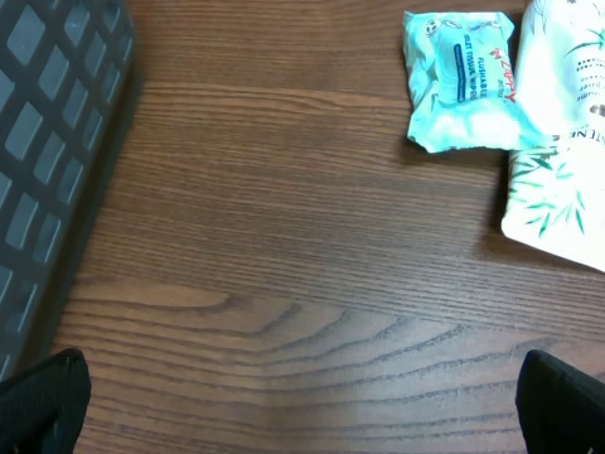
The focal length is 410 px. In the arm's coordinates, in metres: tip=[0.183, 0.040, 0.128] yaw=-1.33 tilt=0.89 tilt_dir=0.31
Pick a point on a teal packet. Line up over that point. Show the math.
Teal packet: at (466, 114)
Spot straight below the gripper: (314, 397)
Error right in the image ≈ 0.096 m
Error up in the image ≈ 0.160 m
Image right, in the arm's axes = (cos(yaw), sin(yaw)) = (cos(-1.33), sin(-1.33)) = (0.238, -0.971)
Image up, in the arm's axes = (-sin(yaw), cos(yaw)) = (0.971, 0.238)
Move = error right * image right + error up * image up = 0.096 * (0.238, -0.971) + 0.160 * (0.971, 0.238) = (0.178, -0.055) m
New position = tip + move = (0.183, 0.040) + (0.178, -0.055) = (0.361, -0.015) m
Length of the move = sqrt(0.178^2 + (-0.055)^2) = 0.186 m
Lined up already (within 0.02 m)? 0.186 >= 0.02, so no
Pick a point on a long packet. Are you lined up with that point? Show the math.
Long packet: at (560, 218)
Spot straight below the gripper: (314, 397)
Error right in the image ≈ 0.138 m
Error up in the image ≈ 0.091 m
Image right, in the arm's axes = (cos(yaw), sin(yaw)) = (cos(-1.33), sin(-1.33)) = (0.238, -0.971)
Image up, in the arm's axes = (-sin(yaw), cos(yaw)) = (0.971, 0.238)
Move = error right * image right + error up * image up = 0.138 * (0.238, -0.971) + 0.091 * (0.971, 0.238) = (0.121, -0.112) m
New position = tip + move = (0.183, 0.040) + (0.121, -0.112) = (0.304, -0.072) m
Length of the move = sqrt(0.121^2 + (-0.112)^2) = 0.165 m
Lined up (within 0.02 m)? 0.165 >= 0.02, so no
